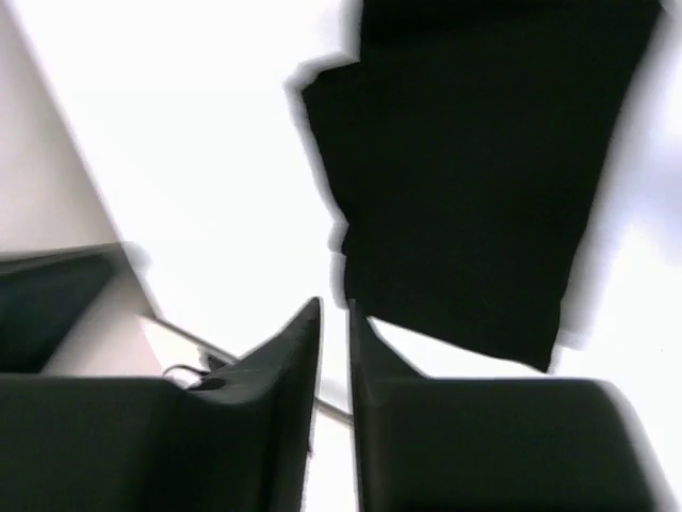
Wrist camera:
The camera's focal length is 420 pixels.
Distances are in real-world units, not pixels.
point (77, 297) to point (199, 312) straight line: 41.5 centimeters
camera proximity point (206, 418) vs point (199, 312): point (206, 418)
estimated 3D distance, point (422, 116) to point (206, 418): 20.6 centimeters
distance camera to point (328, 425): 49.0 centimeters
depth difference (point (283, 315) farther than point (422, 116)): 22.4 centimeters
